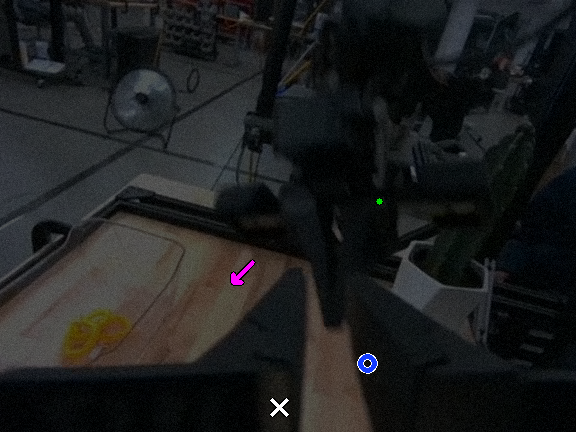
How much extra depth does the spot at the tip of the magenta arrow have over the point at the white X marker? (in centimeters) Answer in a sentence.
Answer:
Taking the point at the white X marker as the reference, the spot at the tip of the magenta arrow is farther away by 67.0 centimetres.
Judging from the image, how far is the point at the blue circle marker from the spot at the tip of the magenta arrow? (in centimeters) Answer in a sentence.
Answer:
The real-world distance between the point at the blue circle marker and the spot at the tip of the magenta arrow is approximately 65.3 centimetres.
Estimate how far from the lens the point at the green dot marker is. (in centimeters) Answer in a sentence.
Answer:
From the look of it, the point at the green dot marker is 26.0 centimetres from the camera.
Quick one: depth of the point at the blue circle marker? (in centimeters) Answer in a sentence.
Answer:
The distance from the camera to the point at the blue circle marker is 8.6 centimetres.
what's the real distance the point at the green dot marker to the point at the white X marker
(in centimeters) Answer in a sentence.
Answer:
The distance separating the point at the green dot marker and the point at the white X marker is roughly 22.0 centimetres.
